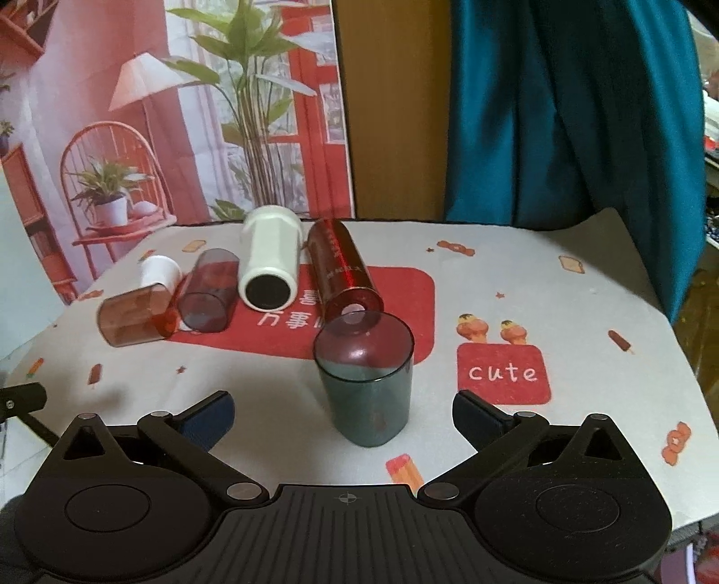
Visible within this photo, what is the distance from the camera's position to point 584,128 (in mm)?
318

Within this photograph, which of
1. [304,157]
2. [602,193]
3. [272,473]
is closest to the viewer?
[272,473]

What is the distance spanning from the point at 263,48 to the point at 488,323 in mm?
719

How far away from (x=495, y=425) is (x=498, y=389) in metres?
0.220

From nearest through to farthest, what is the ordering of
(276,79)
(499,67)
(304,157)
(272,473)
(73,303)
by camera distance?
1. (272,473)
2. (499,67)
3. (73,303)
4. (276,79)
5. (304,157)

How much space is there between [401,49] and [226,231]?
1.580ft

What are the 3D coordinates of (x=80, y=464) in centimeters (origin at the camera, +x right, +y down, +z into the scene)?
(-5.9, 3.3, 5.1)

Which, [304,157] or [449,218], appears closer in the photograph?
[449,218]

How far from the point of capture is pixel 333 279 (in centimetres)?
35.4

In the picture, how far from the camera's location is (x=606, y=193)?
0.383 m

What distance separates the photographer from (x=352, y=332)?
236 millimetres

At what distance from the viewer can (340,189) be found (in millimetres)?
783

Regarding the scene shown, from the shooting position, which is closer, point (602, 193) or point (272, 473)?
point (272, 473)

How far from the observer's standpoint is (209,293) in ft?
1.158

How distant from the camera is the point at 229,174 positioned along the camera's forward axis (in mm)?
759

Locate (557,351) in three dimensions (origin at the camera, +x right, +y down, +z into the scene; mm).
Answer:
(226, 41, 312)

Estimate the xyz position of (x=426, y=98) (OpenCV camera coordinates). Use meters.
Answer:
(0.135, -0.371, 0.481)

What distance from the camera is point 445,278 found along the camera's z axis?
0.430 m

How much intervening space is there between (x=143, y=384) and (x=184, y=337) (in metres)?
0.081

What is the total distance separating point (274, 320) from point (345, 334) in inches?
7.11

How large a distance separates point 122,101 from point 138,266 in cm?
49.3

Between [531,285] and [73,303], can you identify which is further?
[73,303]

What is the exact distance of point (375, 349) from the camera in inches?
8.88
